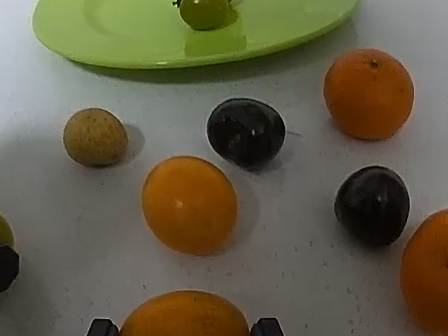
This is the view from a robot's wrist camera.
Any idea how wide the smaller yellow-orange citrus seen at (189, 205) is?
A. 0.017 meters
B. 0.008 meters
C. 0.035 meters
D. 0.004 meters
C
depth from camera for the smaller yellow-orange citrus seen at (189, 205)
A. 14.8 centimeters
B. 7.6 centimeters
A
